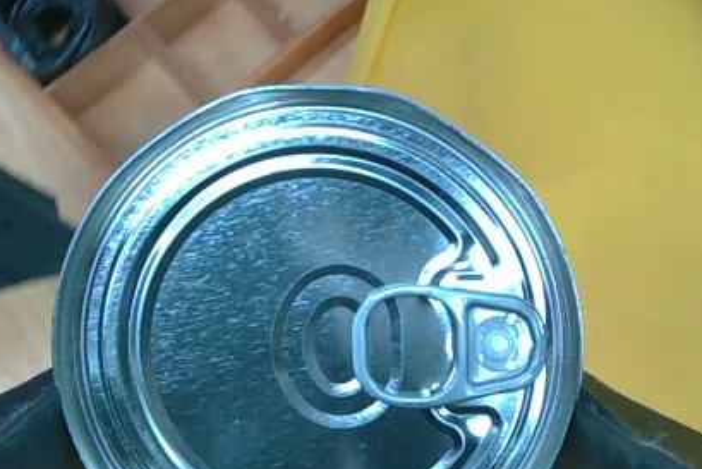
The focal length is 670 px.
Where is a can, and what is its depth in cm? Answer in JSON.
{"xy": [316, 344], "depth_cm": 10.8}
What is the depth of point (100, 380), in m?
0.104
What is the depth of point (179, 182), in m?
0.108
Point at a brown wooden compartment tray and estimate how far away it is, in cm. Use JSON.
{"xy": [256, 12], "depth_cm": 51.9}
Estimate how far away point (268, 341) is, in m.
0.107
